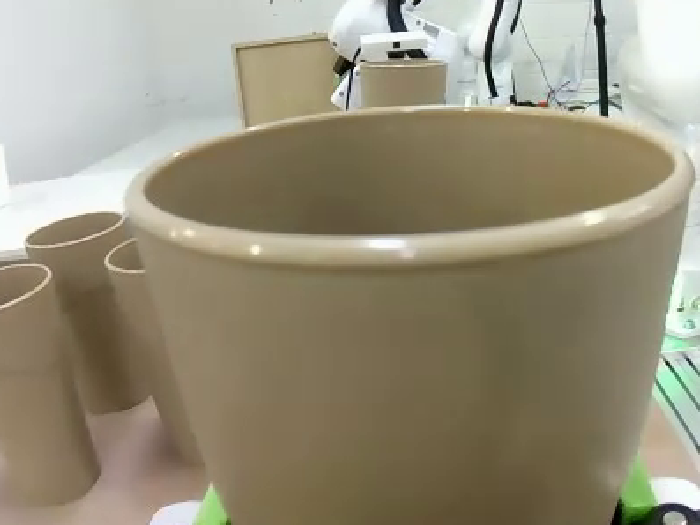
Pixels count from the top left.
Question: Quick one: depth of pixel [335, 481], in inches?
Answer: 3 inches

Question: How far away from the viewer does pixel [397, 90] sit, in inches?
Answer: 22 inches

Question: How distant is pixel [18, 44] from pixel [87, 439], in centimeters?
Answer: 210 centimeters

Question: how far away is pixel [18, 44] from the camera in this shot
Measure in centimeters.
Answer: 203 centimeters

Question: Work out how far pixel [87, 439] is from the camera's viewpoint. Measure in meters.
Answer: 0.43 meters

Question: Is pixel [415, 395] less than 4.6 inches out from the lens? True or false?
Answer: true

